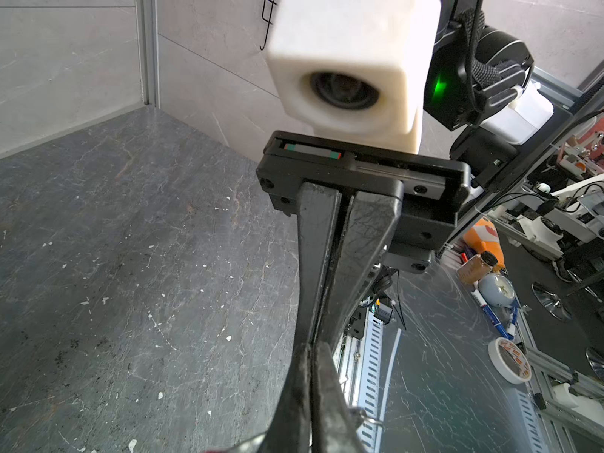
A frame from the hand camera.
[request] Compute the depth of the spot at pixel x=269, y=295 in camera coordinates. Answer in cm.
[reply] 52.6 centimeters
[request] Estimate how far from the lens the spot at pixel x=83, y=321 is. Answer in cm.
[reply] 39.9 centimeters
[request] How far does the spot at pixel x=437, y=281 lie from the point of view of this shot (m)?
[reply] 0.718 meters
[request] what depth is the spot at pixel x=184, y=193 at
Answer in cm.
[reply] 61.6 centimeters
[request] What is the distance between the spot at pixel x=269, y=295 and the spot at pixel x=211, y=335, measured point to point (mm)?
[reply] 125 millimeters
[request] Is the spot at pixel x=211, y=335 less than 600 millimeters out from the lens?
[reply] yes
